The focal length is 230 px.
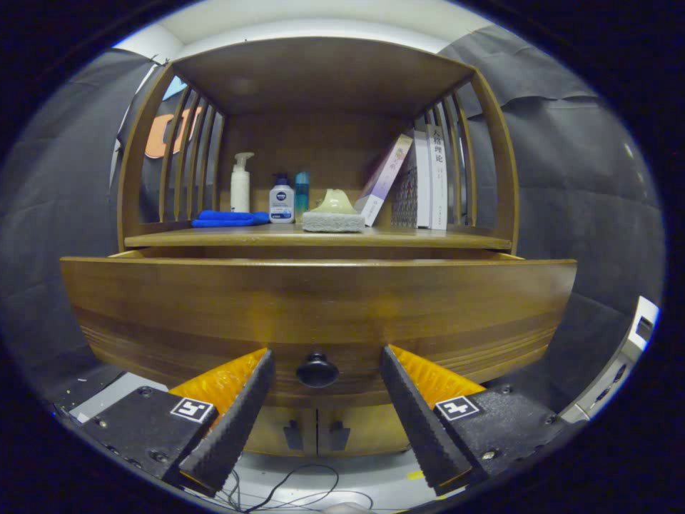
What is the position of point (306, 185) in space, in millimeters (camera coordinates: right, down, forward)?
(-84, -195, 522)

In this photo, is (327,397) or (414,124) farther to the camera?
(414,124)

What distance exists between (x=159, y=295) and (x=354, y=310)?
131 mm

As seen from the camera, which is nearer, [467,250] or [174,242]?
[174,242]

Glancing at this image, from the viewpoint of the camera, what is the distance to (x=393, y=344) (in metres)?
0.14

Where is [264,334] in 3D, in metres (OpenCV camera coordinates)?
(-0.048, 0.055, 0.129)

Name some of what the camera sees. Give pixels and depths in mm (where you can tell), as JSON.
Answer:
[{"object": "knob", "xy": [317, 370], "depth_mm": 121}, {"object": "white pump bottle", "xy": [240, 183], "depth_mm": 460}, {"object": "drawer", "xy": [318, 314], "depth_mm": 130}, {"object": "cable", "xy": [273, 490]}, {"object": "folded blue cloth", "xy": [229, 218], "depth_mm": 412}, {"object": "small white bottle", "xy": [282, 200], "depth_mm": 521}]

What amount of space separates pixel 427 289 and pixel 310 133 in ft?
1.88

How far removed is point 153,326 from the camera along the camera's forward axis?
0.12 m

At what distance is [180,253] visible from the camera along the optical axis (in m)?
0.25

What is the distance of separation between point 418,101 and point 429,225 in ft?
1.21

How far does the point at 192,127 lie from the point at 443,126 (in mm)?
539

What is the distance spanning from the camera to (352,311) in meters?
0.13

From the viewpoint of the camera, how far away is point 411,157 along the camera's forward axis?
43.1 cm

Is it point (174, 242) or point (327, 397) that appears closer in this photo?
point (327, 397)

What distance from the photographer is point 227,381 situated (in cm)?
8.8

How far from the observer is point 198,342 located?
0.12 meters

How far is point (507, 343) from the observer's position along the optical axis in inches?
6.20
